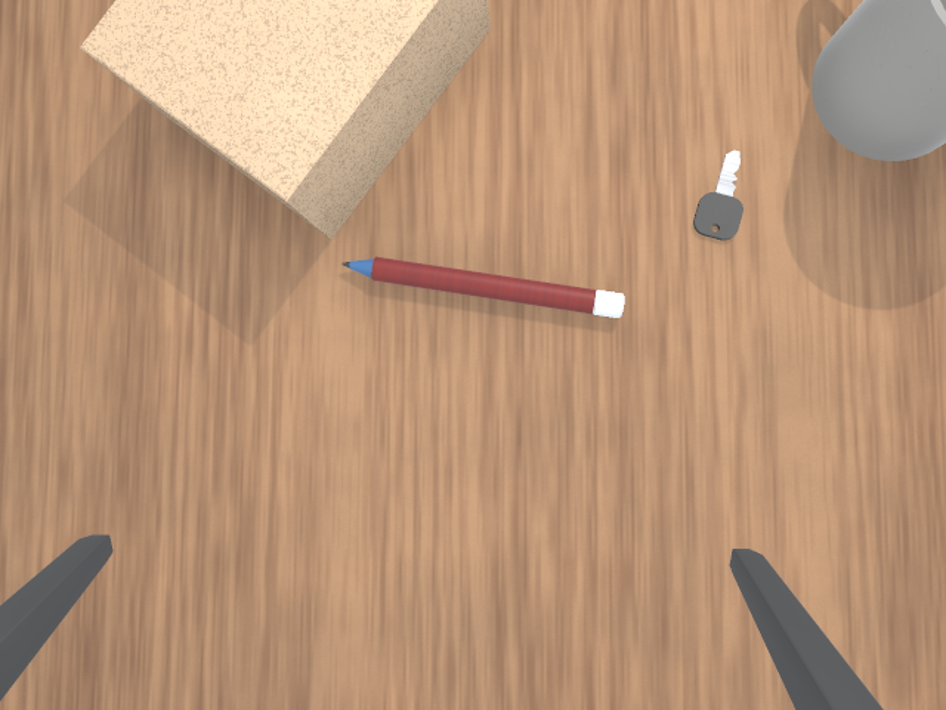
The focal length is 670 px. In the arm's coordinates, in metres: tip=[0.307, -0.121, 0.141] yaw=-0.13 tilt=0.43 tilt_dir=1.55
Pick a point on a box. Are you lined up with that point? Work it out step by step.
Box: pixel (293, 83)
Spot straight below the gripper: (490, 446)
Gap right in the image ≈ -0.079 m
Gap up in the image ≈ 0.151 m
Image right, in the arm's axes = (cos(yaw), sin(yaw)) = (cos(-0.13), sin(-0.13)) = (0.992, -0.130)
Image up, in the arm's axes = (-sin(yaw), cos(yaw)) = (0.130, 0.992)
Move = gap right × image right + gap up × image up = -0.079 × (0.992, -0.130) + 0.151 × (0.130, 0.992) = (-0.059, 0.160) m
Goal = tip + move = (0.307, -0.121) + (-0.059, 0.160) = (0.248, 0.039) m
Length of the move = √((-0.059)² + 0.160²) = 0.171 m
Lined up (within 0.02 m)? 0.171 ≥ 0.02, so no
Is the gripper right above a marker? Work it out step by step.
Marker: pixel (491, 286)
Spot straight below the gripper: (490, 446)
Gap right in the image ≈ 0.001 m
Gap up in the image ≈ 0.077 m
Image right, in the arm's axes = (cos(yaw), sin(yaw)) = (cos(-0.13), sin(-0.13)) = (0.992, -0.130)
Image up, in the arm's axes = (-sin(yaw), cos(yaw)) = (0.130, 0.992)
Move = gap right × image right + gap up × image up = 0.001 × (0.992, -0.130) + 0.077 × (0.130, 0.992) = (0.011, 0.076) m
Goal = tip + move = (0.307, -0.121) + (0.011, 0.076) = (0.318, -0.045) m
Length of the move = √(0.011² + 0.076²) = 0.077 m
Lined up (within 0.02 m)? 0.077 ≥ 0.02, so no
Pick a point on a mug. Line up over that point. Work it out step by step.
Mug: pixel (886, 80)
Spot straight below the gripper: (490, 446)
Gap right in the image ≈ 0.162 m
Gap up in the image ≈ 0.154 m
Image right, in the arm's axes = (cos(yaw), sin(yaw)) = (cos(-0.13), sin(-0.13)) = (0.992, -0.130)
Image up, in the arm's axes = (-sin(yaw), cos(yaw)) = (0.130, 0.992)
Move = gap right × image right + gap up × image up = 0.162 × (0.992, -0.130) + 0.154 × (0.130, 0.992) = (0.181, 0.132) m
Goal = tip + move = (0.307, -0.121) + (0.181, 0.132) = (0.488, 0.011) m
Length of the move = √(0.181² + 0.132²) = 0.224 m
Lined up to begin with (within 0.02 m)? 0.224 ≥ 0.02, so no
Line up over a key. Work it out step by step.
Key: pixel (720, 204)
Spot straight below the gripper: (490, 446)
Gap right in the image ≈ 0.111 m
Gap up in the image ≈ 0.118 m
Image right, in the arm's axes = (cos(yaw), sin(yaw)) = (cos(-0.13), sin(-0.13)) = (0.992, -0.130)
Image up, in the arm's axes = (-sin(yaw), cos(yaw)) = (0.130, 0.992)
Move = gap right × image right + gap up × image up = 0.111 × (0.992, -0.130) + 0.118 × (0.130, 0.992) = (0.125, 0.103) m
Goal = tip + move = (0.307, -0.121) + (0.125, 0.103) = (0.432, -0.018) m
Length of the move = √(0.125² + 0.103²) = 0.162 m
Lined up to begin with (within 0.02 m)? 0.162 ≥ 0.02, so no
